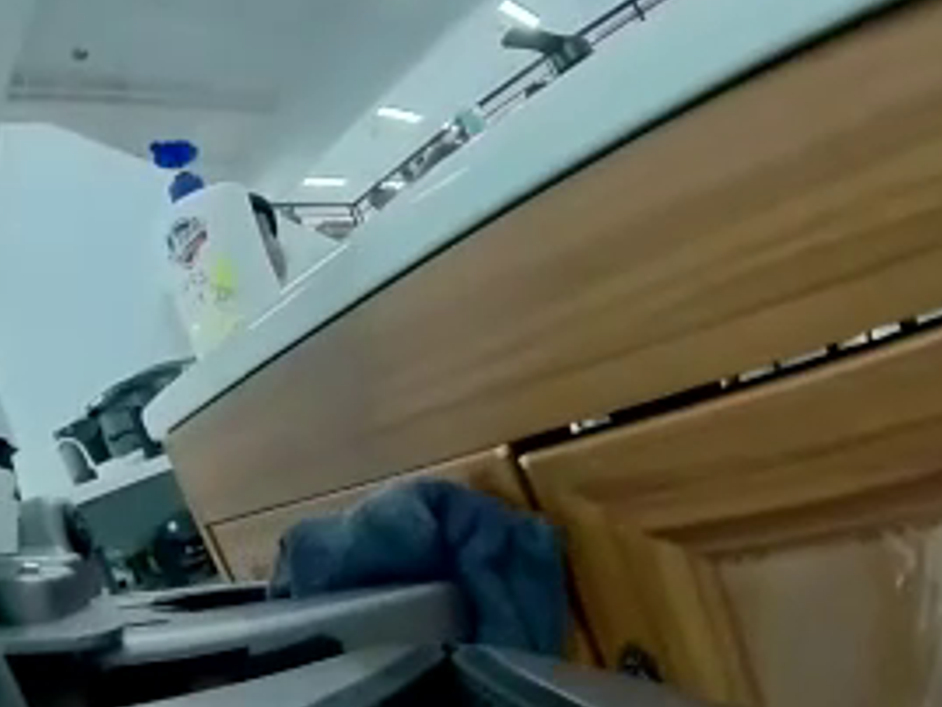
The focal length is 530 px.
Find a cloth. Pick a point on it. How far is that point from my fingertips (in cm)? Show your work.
Where the fingertips would meet: at (430, 647), depth ≈ 10.7 cm
Cloth: at (418, 544), depth ≈ 15.6 cm
Ahead = object depth - fingertip depth = 15.6 - 10.7 = 4.9 cm
Right of the fingertips ≈ -0.6 cm
Down from the fingertips ≈ -0.9 cm
Straight-line distance = √(ahead² + right² + down²) = √(4.9² + (-0.6)² + (-0.9)²) = 5.0 cm
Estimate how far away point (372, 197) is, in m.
6.392
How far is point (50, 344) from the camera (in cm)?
295.1
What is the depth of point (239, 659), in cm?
10.6
